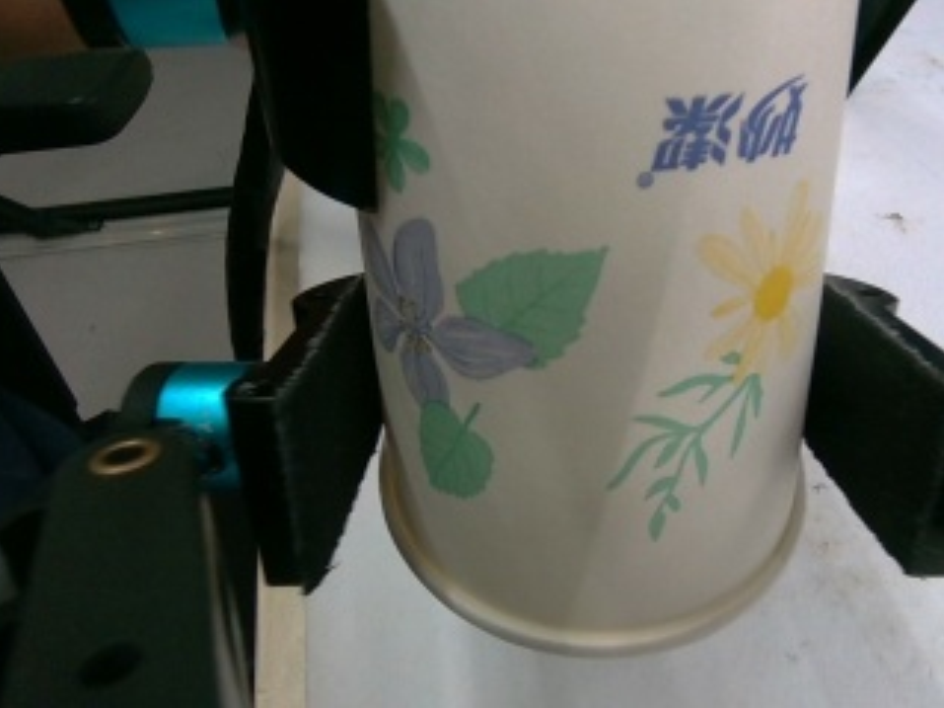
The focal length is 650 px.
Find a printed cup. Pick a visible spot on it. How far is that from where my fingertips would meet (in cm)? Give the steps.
Where the fingertips would meet: pixel (585, 389), depth ≈ 11.2 cm
Printed cup: pixel (593, 235), depth ≈ 6.7 cm
Forward = object depth - fingertip depth = 6.7 - 11.2 = -4.5 cm
Right of the fingertips ≈ -0.3 cm
Down from the fingertips ≈ -1.9 cm
Distance = √(forward² + right² + down²) = √((-4.5)² + (-0.3)² + (-1.9)²) = 4.9 cm
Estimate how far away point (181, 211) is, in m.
1.374
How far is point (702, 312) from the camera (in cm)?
7.3
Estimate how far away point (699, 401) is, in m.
0.078
